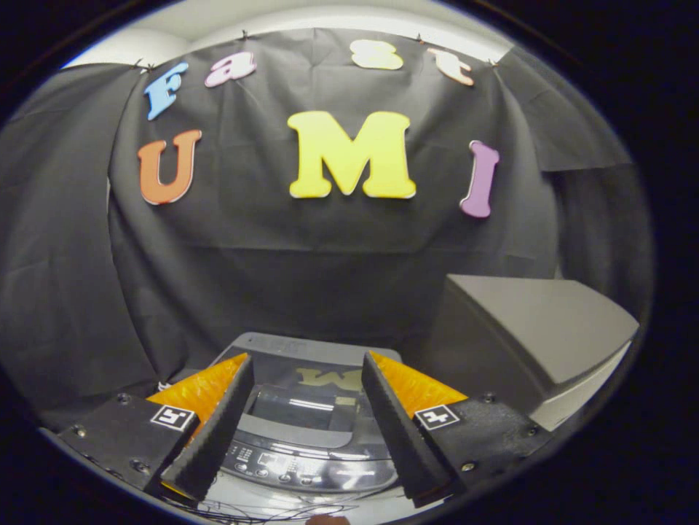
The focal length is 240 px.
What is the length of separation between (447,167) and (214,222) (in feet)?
2.074

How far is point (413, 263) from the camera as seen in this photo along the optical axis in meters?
0.588

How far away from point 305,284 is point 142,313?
0.580 m

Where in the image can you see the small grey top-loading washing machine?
(304, 429)

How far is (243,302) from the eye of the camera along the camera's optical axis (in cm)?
57.9

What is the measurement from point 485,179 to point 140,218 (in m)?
1.011

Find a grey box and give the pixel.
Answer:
(528,335)

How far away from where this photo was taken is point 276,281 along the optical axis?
1.877 feet

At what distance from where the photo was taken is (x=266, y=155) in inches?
19.46

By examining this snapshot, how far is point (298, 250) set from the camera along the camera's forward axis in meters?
0.558

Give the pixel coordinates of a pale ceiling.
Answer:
(245, 12)

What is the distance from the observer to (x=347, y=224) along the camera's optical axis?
1.810 feet

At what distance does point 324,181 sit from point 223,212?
268 millimetres

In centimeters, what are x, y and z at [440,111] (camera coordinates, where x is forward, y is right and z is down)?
(47.8, 27.8, -47.1)

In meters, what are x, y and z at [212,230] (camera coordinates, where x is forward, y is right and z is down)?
(0.525, -0.349, -0.099)

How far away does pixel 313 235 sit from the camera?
1.812 ft

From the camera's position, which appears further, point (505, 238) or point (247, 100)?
point (505, 238)

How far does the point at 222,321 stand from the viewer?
583 millimetres
